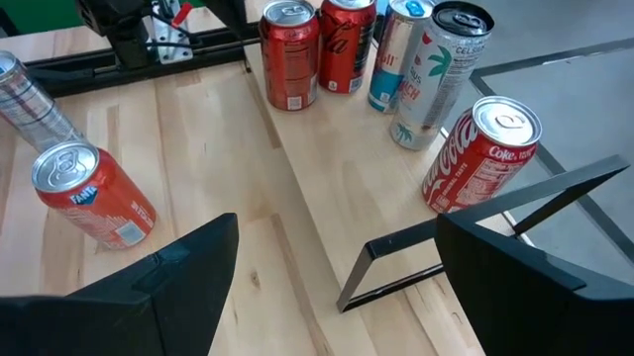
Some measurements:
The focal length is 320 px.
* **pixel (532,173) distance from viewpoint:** 142.3 centimetres
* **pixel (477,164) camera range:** 26.1 centimetres
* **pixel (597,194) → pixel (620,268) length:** 32.9 centimetres
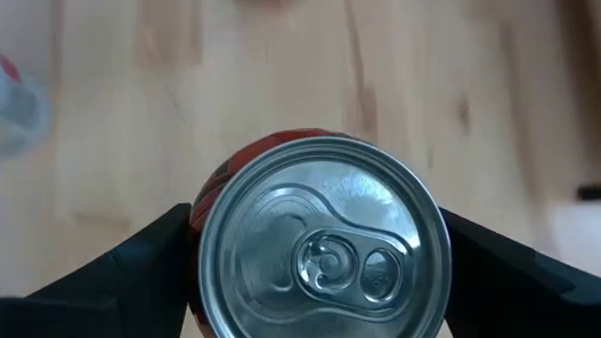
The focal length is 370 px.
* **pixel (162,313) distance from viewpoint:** 7.6 centimetres
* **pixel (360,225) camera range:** 8.3 centimetres
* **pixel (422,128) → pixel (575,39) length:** 13.9 centimetres
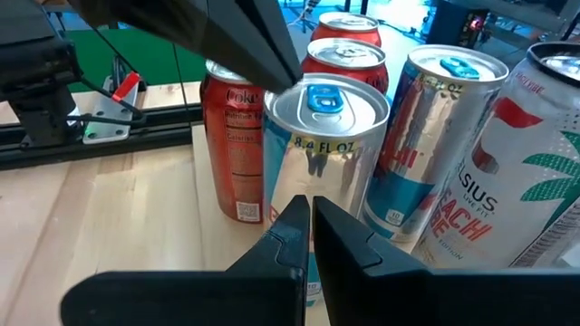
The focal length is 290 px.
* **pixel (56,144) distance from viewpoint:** 34.6 centimetres
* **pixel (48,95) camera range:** 31.7 centimetres
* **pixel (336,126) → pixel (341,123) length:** 0.3 centimetres
